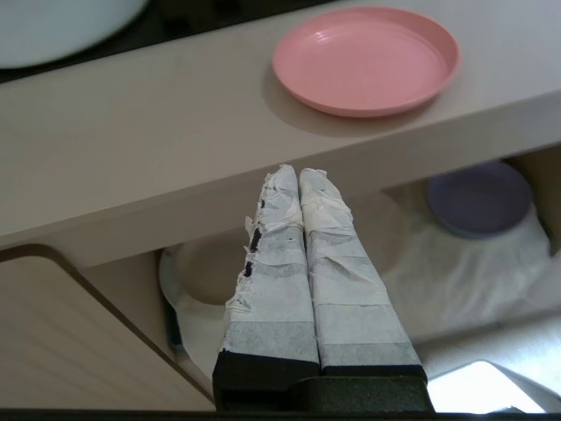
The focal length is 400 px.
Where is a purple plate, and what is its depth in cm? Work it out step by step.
Location: (478, 196)
Endpoints: (432, 215), (531, 188)
Span in the image = √((531 - 432)² + (215 - 188)²) = 103 px
Physical span ≈ 20.1 cm
Distance = focal length · physical span / span in the image = 400 · 20.1 / 103 = 78.1 cm
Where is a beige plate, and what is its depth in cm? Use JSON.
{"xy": [207, 268], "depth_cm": 80.1}
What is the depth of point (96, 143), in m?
0.44
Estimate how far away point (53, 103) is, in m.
0.49
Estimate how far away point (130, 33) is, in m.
0.57
